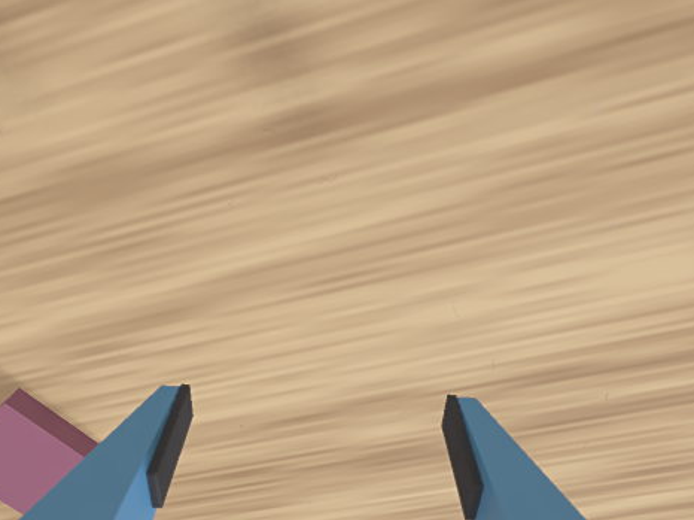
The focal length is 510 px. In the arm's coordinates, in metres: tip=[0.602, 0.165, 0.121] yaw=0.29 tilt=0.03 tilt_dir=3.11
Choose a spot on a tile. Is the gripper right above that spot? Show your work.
Tile: at (20, 452)
Where the gripper would land: (325, 323)
Error right in the image ≈ -0.113 m
Error up in the image ≈ -0.060 m
Image right, in the arm's axes = (cos(yaw), sin(yaw)) = (cos(0.29), sin(0.29)) = (0.958, 0.286)
Image up, in the arm's axes = (-sin(yaw), cos(yaw)) = (-0.286, 0.958)
Move = error right × image right + error up × image up = -0.113 × (0.958, 0.286) + (-0.060) × (-0.286, 0.958) = (-0.091, -0.090) m
Target = tip + move = (0.602, 0.165) + (-0.091, -0.090) = (0.511, 0.075) m
Length of the move = √((-0.091)² + (-0.090)²) = 0.128 m
Lined up (within 0.02 m)? 0.128 ≥ 0.02, so no
